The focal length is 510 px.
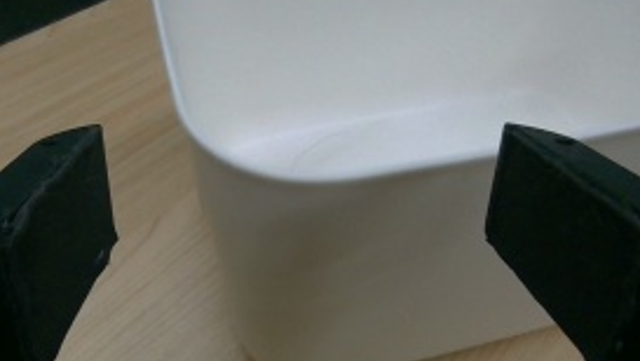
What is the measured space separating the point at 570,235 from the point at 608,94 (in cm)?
29.0

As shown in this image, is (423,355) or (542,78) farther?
(542,78)

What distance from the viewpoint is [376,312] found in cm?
18.3

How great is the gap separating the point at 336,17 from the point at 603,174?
0.26 metres

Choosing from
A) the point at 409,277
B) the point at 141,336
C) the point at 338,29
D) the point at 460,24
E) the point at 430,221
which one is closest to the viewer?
the point at 430,221

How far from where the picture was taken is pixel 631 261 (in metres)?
0.07

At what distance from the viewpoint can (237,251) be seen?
163mm

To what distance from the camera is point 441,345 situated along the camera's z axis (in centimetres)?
21.6

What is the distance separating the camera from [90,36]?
40.9cm

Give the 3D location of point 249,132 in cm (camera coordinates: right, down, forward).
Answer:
(-4.6, -3.1, 32.7)

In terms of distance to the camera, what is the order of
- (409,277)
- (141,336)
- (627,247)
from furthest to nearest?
(141,336) > (409,277) > (627,247)

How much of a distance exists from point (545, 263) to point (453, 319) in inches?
4.57

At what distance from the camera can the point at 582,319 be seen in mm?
85

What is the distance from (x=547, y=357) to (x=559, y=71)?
0.661ft

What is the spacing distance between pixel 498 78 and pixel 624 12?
0.08 m

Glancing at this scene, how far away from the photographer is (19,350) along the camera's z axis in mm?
69

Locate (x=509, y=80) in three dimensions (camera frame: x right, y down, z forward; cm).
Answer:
(13.3, -7.1, 37.2)

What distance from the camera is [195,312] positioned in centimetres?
25.0

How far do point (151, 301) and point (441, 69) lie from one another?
24.2 centimetres

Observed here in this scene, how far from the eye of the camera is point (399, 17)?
331 millimetres

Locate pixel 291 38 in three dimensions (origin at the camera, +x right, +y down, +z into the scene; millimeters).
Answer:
(-18, -88, 316)

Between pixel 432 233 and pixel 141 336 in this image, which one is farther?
pixel 141 336

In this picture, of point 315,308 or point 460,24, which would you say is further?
point 460,24
